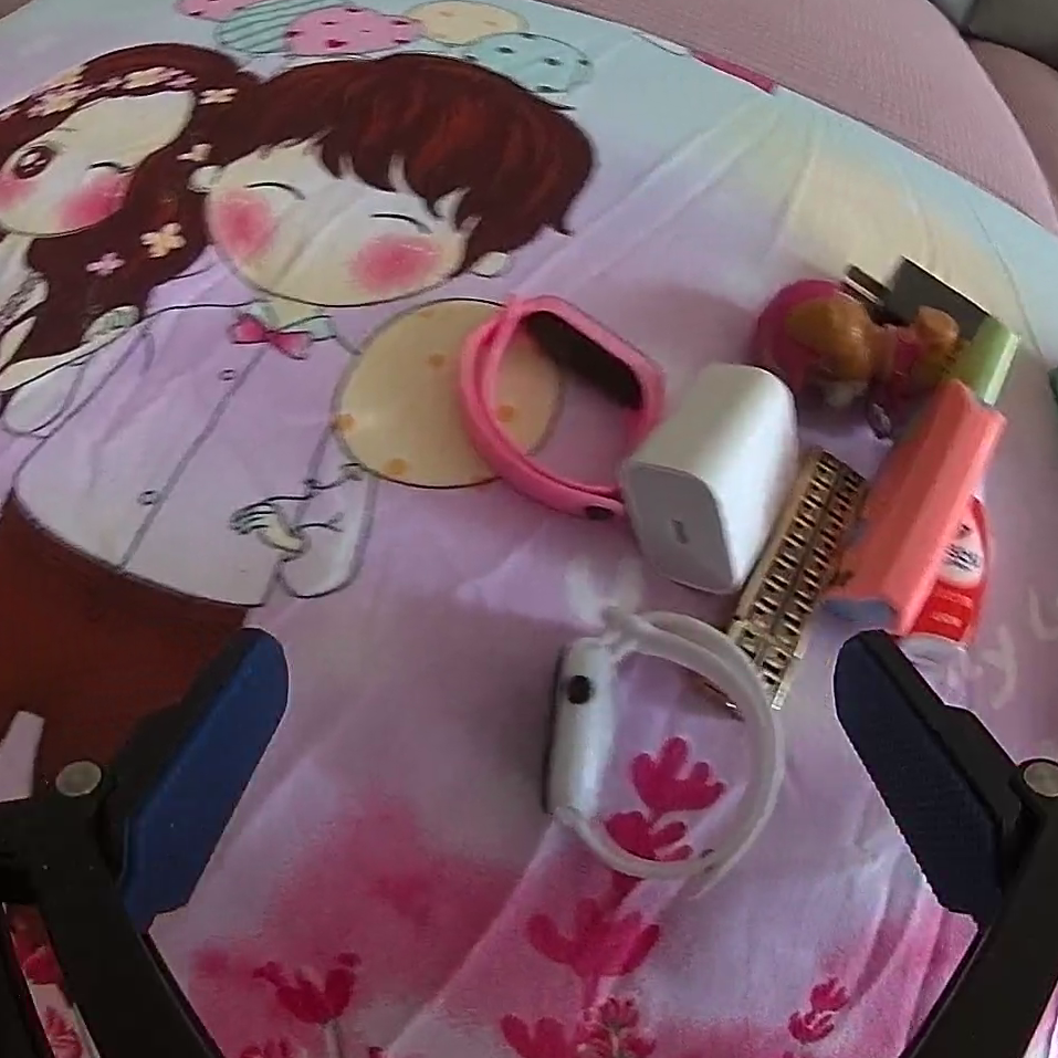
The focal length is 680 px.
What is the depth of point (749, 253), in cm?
23.6
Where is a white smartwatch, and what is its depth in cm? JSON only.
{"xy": [580, 755], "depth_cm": 12.4}
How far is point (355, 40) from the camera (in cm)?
26.0
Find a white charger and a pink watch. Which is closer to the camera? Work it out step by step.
White charger: pixel (710, 480), depth ≈ 14.5 cm
Pink watch: pixel (562, 331), depth ≈ 18.9 cm
Comparison: 14.5 < 18.9
Answer: white charger
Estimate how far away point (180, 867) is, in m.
0.065
